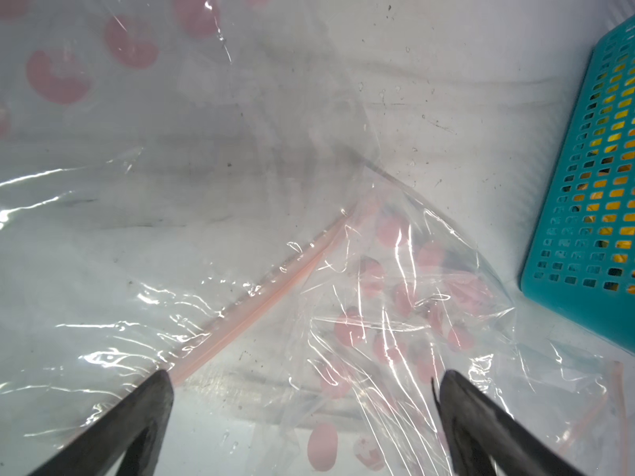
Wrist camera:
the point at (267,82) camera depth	6.7 in.
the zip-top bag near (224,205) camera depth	6.5 in.
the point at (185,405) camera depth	6.6 in.
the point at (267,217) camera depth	6.9 in.
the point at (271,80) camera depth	6.7 in.
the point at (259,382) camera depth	7.2 in.
